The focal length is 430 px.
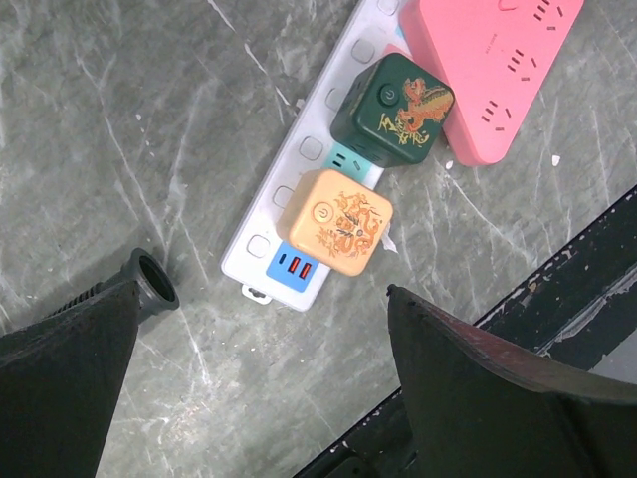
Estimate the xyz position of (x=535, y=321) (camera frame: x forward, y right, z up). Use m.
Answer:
(0.427, 0.206, -0.078)

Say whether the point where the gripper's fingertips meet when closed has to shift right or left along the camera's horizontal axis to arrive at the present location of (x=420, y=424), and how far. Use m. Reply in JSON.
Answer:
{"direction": "right", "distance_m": 0.047}

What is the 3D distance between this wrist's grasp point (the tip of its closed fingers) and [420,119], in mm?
186

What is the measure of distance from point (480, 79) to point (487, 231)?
141 mm

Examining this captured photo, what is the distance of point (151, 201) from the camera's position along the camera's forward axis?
330 mm

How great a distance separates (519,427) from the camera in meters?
0.071

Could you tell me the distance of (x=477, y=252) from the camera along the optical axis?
0.405 m

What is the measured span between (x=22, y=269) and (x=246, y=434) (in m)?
0.229

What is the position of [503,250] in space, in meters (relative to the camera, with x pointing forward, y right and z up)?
(0.412, 0.169, -0.011)

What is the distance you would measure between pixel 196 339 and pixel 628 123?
1.459 ft

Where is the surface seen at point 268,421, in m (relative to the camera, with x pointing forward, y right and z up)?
(0.373, -0.045, -0.160)

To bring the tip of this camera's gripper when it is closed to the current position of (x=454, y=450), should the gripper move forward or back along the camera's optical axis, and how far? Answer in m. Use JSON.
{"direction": "back", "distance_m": 0.053}

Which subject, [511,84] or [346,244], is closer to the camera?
[346,244]

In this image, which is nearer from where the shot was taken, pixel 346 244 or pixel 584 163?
pixel 346 244

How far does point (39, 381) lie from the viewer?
8.2 cm

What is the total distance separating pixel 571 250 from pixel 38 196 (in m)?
0.472

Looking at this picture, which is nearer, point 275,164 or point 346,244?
point 346,244

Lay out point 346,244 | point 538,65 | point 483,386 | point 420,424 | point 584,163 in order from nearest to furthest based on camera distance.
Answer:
1. point 483,386
2. point 420,424
3. point 346,244
4. point 538,65
5. point 584,163

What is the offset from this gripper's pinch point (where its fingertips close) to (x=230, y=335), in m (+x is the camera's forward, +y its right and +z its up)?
(0.209, -0.055, -0.063)

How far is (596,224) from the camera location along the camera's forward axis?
434mm

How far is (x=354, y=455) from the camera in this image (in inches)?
15.52

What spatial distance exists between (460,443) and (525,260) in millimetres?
365

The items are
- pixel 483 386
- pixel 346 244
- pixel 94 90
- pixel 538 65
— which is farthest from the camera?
pixel 538 65

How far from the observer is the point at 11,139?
30.0 cm

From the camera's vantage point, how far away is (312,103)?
1.065ft

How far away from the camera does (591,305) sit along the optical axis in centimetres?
43.7

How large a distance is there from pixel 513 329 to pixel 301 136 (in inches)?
10.72
